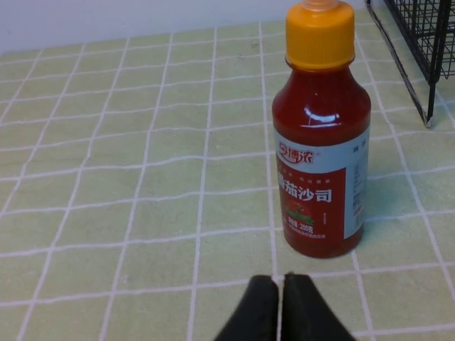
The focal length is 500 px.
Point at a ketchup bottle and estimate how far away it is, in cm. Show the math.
Position in the image: (321, 106)
Edges: (273, 117), (369, 123)
Size in the image = sqrt((369 - 273)^2 + (123 - 117)^2) = 96 px
True size: about 4.7 cm
Depth = focal length * true size / size in the image = 500 * 4.7 / 96 = 24.5 cm
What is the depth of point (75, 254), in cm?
31.7
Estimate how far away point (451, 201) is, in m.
0.319
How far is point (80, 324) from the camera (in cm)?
27.9
